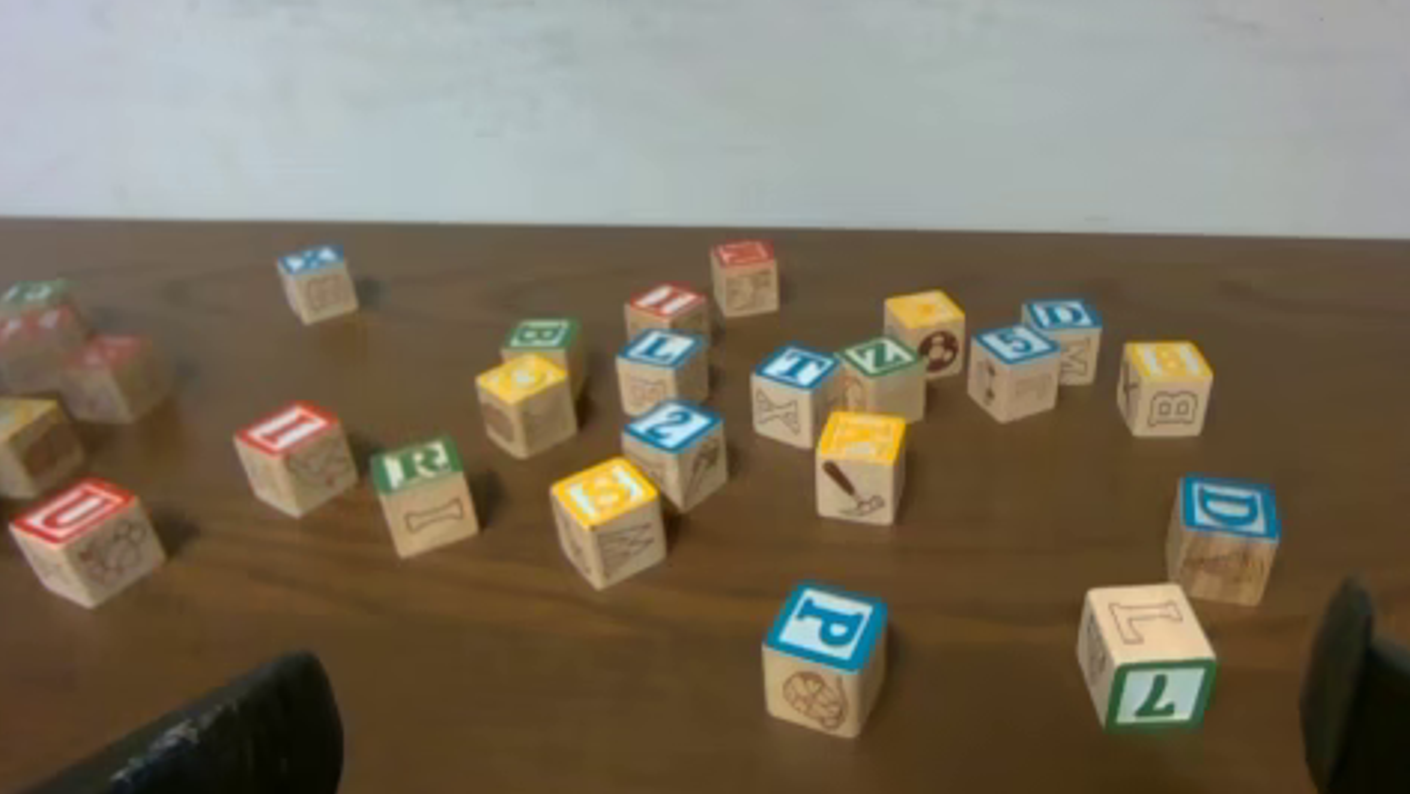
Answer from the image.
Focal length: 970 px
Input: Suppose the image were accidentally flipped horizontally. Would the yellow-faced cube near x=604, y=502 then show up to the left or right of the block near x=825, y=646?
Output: right
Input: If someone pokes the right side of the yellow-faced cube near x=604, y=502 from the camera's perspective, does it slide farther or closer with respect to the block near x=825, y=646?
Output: farther
